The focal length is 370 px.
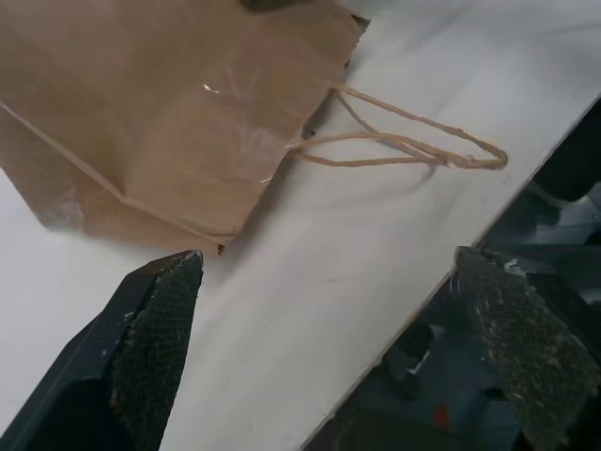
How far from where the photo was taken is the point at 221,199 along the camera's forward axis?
176 millimetres

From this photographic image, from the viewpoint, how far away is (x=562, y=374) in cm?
6.4

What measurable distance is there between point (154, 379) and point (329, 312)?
146mm

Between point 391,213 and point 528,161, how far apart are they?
4.37 inches

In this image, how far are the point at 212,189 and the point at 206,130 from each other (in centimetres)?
3.7

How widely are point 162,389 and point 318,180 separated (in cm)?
18.6

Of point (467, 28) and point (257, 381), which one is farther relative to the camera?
point (467, 28)

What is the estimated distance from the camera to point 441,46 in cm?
32.1

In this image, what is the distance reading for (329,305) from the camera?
0.685 feet

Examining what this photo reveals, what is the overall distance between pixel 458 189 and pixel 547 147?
8.2 cm

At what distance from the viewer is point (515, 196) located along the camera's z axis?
0.246 meters

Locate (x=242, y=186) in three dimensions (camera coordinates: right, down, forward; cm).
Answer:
(-3.0, -1.9, 18.4)

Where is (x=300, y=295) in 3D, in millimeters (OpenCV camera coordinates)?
(-1, 39, 211)

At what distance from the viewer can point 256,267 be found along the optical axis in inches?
8.53

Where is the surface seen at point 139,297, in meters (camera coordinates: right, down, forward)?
(-0.031, 0.013, 0.070)

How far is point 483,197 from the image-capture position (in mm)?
245

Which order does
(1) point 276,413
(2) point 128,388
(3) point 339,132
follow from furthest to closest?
(3) point 339,132 → (1) point 276,413 → (2) point 128,388

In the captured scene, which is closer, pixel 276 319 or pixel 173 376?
pixel 173 376

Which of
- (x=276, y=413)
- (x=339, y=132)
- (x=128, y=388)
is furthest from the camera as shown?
(x=339, y=132)

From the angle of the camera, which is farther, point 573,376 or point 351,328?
point 351,328

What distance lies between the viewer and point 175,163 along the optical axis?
179 mm

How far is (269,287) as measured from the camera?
212 millimetres

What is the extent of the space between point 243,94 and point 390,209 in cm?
11.3
